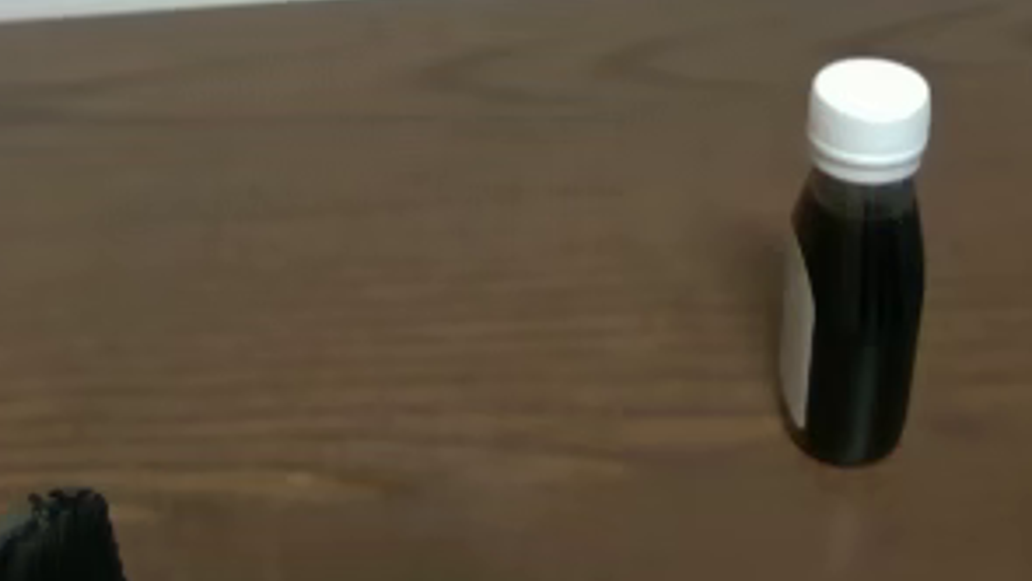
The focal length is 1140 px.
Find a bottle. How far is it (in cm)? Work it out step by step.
Location: (858, 246)
Endpoints: (788, 256), (920, 267)
Size in pixels = √((920 − 788)² + (267 − 256)²) = 132 px
Actual size ≈ 3.4 cm
Depth = focal length × actual size / size in pixels = 1140 × 3.4 / 132 = 29.4 cm
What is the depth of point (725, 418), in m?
0.340
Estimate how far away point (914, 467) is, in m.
0.322
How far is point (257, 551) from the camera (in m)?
0.303
